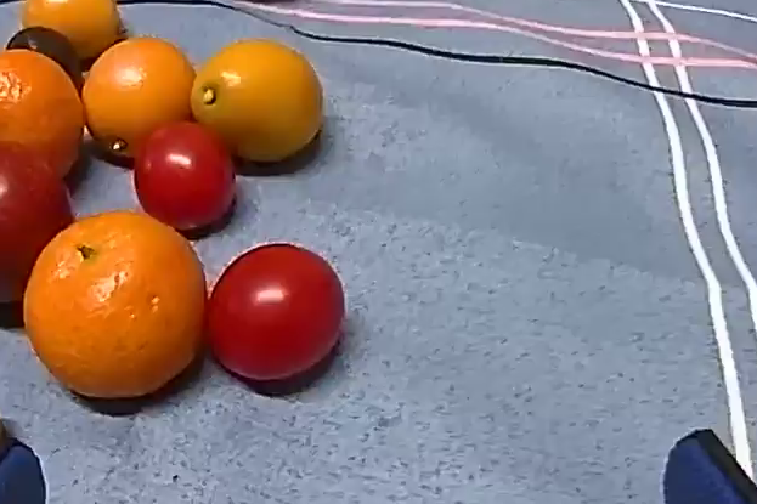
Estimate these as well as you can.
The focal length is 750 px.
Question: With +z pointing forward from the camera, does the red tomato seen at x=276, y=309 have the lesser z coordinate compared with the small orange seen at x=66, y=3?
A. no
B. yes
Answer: B

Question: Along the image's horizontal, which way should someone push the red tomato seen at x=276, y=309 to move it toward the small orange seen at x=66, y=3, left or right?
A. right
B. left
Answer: B

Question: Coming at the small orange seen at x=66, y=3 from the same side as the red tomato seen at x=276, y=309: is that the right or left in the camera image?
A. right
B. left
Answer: A

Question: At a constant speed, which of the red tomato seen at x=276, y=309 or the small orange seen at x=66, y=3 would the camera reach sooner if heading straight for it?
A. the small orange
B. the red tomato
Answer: B

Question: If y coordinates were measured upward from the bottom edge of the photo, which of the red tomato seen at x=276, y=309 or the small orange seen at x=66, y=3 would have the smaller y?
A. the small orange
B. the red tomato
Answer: B

